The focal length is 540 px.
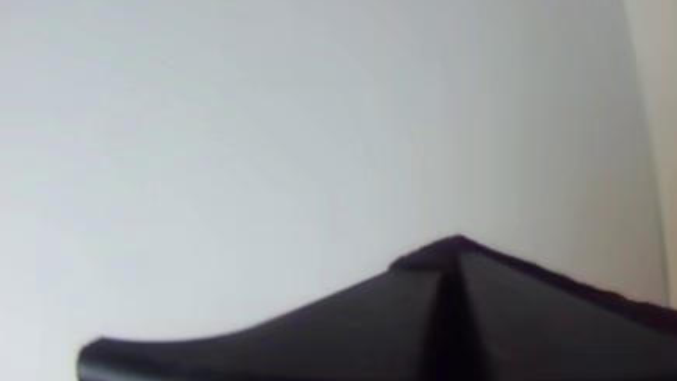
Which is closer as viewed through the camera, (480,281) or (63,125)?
(480,281)

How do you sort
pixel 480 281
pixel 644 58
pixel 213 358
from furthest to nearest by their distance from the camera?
pixel 644 58 > pixel 480 281 > pixel 213 358

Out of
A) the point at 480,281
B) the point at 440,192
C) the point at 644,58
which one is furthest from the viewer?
the point at 644,58

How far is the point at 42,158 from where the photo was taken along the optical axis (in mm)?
782

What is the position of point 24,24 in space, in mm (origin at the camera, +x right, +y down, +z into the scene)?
(-548, -254, 773)

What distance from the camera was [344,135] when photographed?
93.8 cm

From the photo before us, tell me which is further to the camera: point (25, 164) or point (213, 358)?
point (25, 164)

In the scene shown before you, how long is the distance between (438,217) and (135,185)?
536mm

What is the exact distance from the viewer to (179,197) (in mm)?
848

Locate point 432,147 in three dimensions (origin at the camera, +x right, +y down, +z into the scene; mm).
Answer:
(173, -79, 987)

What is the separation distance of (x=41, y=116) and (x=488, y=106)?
2.721 feet

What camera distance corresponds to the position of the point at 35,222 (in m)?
0.772

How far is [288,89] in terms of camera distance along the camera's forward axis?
91.3cm

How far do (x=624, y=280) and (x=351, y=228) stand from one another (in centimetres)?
68.9

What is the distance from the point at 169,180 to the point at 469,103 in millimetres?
578

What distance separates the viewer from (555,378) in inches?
1.68

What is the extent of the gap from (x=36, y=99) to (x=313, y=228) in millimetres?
517

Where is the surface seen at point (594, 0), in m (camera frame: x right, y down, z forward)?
(0.620, -0.464, 1.155)

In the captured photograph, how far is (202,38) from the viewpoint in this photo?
0.872 metres

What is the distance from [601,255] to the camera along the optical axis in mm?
1106

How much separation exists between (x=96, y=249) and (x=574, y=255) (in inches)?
36.88

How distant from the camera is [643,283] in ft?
3.773

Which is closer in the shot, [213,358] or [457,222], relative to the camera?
[213,358]
